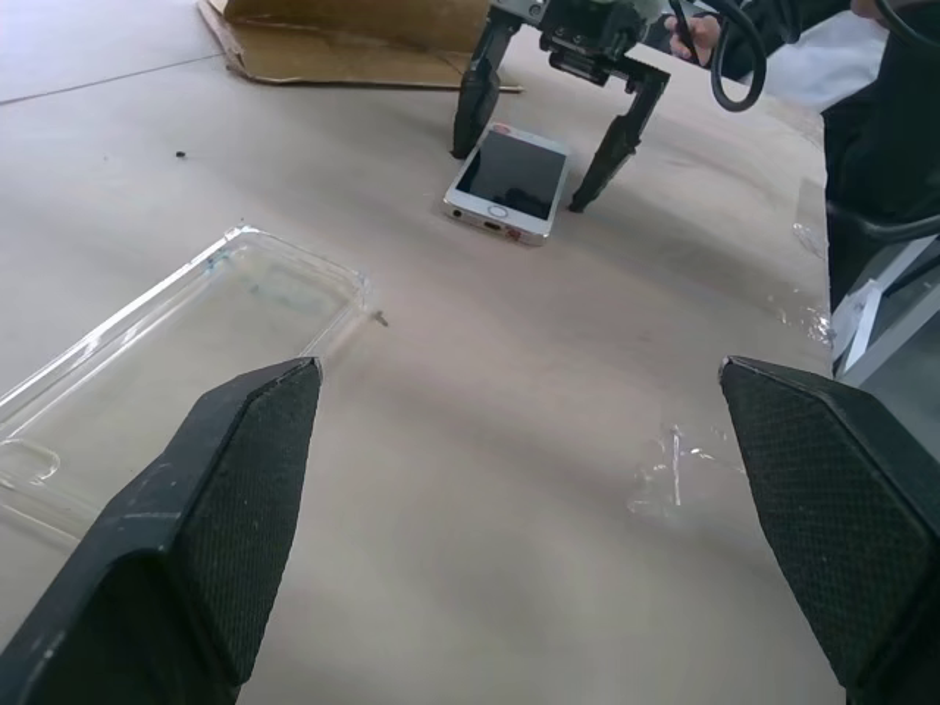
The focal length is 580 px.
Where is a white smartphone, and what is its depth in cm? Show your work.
Location: (504, 191)
Endpoints: (462, 166), (558, 199)
Size in pixels = √((558 − 462)² + (199 − 166)²) = 102 px
True size ≈ 5.2 cm
Distance = focal length × true size ÷ size in pixels = 580 × 5.2 ÷ 102 = 29.6 cm
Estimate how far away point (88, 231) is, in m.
0.202
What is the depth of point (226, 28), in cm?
34.4
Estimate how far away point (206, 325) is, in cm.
18.6
